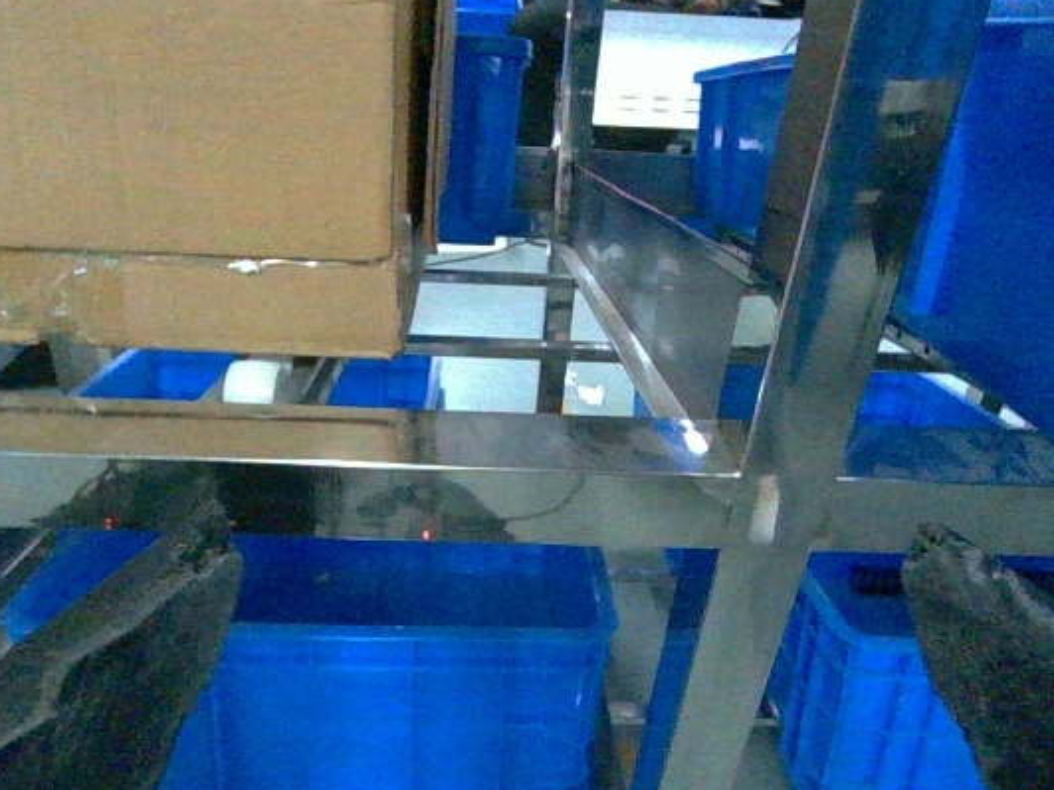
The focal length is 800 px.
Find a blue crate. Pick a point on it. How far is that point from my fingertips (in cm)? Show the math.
Where the fingertips would meet: at (566, 534), depth ≈ 10.1 cm
Blue crate: at (476, 202), depth ≈ 74.6 cm
Ahead = object depth − fingertip depth = 74.6 − 10.1 = 64.5 cm
Right of the fingertips ≈ -2.7 cm
Down from the fingertips ≈ -16.5 cm
Distance = √(ahead² + right² + down²) = √(64.5² + (-2.7)² + (-16.5)²) = 66.6 cm
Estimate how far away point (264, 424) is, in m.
0.31
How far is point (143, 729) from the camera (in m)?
0.08
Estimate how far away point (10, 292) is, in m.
0.34
